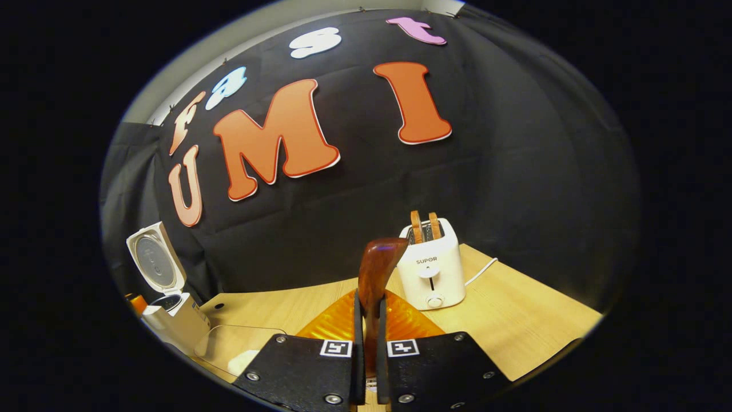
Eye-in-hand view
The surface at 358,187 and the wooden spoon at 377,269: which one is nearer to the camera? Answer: That would be the wooden spoon at 377,269.
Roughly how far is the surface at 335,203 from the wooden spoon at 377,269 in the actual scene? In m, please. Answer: Straight line: 0.326 meters.
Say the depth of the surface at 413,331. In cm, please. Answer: About 7.9 centimeters from the camera.
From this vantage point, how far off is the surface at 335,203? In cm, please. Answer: That's 41.2 centimeters.
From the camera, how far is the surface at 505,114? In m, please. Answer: I'd estimate 0.352 meters.
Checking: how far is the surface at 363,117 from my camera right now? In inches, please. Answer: Somewhere near 14.6 inches.
